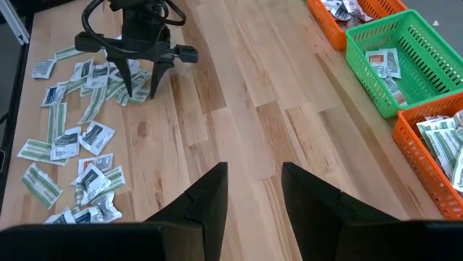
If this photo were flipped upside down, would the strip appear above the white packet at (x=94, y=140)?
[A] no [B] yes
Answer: B
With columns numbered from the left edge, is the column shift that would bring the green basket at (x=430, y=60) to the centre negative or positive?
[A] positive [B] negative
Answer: B
